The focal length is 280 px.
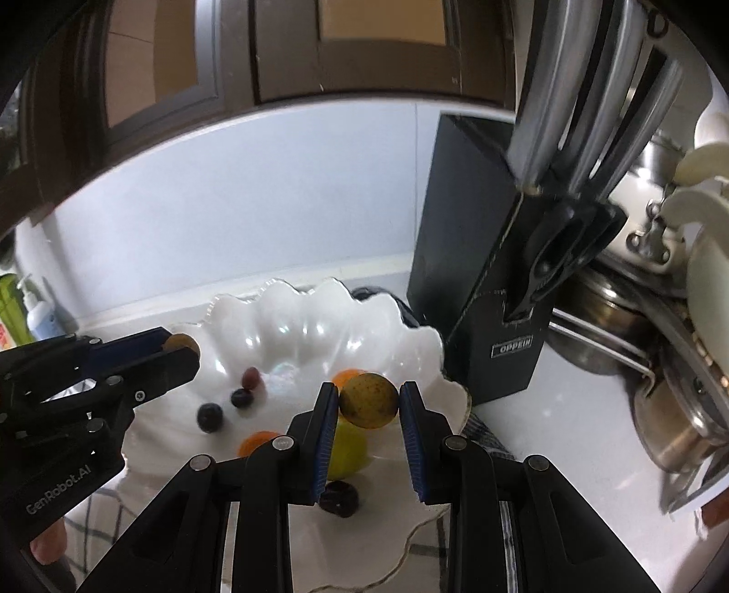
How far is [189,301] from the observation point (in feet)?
1.046

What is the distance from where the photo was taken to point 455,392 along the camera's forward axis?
181mm

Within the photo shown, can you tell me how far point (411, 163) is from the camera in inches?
11.04

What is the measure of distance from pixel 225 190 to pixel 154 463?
0.278 meters

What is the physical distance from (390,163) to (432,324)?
18.0 cm

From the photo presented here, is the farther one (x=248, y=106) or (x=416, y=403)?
(x=248, y=106)

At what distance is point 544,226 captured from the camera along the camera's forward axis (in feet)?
0.357

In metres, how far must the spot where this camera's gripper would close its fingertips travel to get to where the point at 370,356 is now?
0.130

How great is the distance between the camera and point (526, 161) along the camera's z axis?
0.102m

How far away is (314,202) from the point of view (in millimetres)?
291

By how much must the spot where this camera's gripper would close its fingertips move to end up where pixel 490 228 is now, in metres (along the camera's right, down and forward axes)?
(0.065, -0.083, 0.008)

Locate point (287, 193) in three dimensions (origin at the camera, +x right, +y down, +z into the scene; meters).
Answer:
(-0.089, -0.131, 0.277)

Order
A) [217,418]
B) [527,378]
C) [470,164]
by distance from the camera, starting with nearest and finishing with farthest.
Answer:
[470,164] → [217,418] → [527,378]

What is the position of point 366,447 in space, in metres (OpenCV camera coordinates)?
(-0.002, 0.094, 0.183)

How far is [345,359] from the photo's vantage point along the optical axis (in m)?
0.272

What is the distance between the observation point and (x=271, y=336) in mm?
285

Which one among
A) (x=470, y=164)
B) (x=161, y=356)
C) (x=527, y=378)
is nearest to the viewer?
(x=161, y=356)

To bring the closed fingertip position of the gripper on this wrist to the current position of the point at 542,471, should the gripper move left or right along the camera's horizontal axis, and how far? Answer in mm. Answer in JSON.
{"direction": "right", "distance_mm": 49}

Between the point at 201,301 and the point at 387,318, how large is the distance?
0.805 feet

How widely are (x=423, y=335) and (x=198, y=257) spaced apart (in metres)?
0.280

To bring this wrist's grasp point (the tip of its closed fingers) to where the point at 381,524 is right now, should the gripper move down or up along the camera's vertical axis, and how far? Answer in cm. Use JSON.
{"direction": "down", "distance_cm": 10.0}

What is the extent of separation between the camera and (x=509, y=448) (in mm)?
202

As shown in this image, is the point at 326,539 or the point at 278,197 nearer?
the point at 326,539

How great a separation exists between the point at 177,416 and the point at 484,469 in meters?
0.267

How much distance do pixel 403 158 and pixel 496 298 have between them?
0.194 meters

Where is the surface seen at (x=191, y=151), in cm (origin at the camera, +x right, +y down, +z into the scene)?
(-18.9, -17.3, 21.8)

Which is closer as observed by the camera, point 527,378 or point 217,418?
point 217,418
